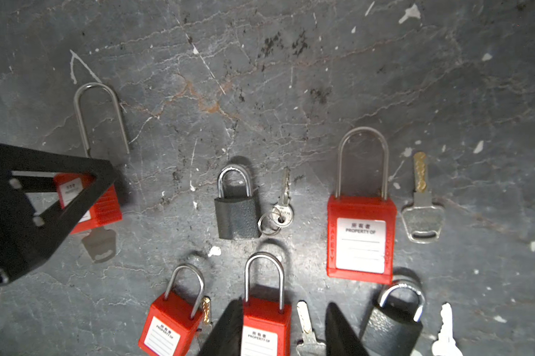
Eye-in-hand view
To reach the grey key located at <100, 246>, the hand has to go left.
To be level with the grey key located at <100, 246>, the gripper must still advance eleven centimetres.
